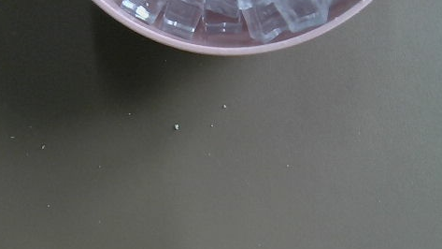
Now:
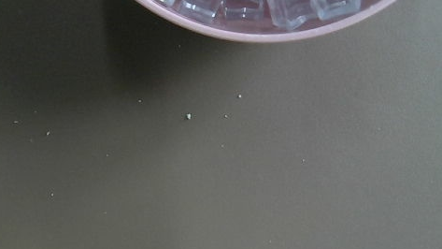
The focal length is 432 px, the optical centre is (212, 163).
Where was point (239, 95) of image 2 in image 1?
[224, 106]
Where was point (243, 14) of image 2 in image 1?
[223, 28]
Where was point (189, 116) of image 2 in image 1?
[177, 127]
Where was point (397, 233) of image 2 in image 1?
[382, 233]
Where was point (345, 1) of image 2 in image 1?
[314, 14]
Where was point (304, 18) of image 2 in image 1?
[279, 30]
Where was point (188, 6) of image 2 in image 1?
[169, 22]
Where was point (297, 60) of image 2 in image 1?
[278, 70]
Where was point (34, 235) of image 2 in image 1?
[31, 245]
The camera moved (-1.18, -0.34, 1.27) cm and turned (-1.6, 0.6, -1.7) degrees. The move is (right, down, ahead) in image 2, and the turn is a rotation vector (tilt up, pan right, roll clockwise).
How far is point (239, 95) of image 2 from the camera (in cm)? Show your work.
Match in image 1: (224, 106)
Lens distortion: small
With the camera's turn undone = (224, 106) rotated by (1.6, -0.6, 1.7) degrees = (221, 94)
Parallax in x = 221 − 239 = -18 px
Pixels from centre = 221 − 212 = 9 px
Depth = (focal length × move right − pixels from centre × move ahead) ÷ parallax = (432 × (-1.18) − 9 × 1.27) ÷ (-18) = (-509.76 − 11.43) ÷ (-18) = -521.19 ÷ (-18) = 29.0 cm
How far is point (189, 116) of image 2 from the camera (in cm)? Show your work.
Match in image 1: (177, 127)
Lens distortion: small
With the camera's turn undone = (177, 127) rotated by (1.6, -0.6, 1.7) degrees = (174, 114)
Parallax in x = 174 − 189 = -15 px
Pixels from centre = 174 − 212 = -38 px
Depth = (focal length × move right − pixels from centre × move ahead) ÷ parallax = (432 × (-1.18) − (-38) × 1.27) ÷ (-15) = (-509.76 − (-48.26)) ÷ (-15) = -461.5 ÷ (-15) = 30.8 cm
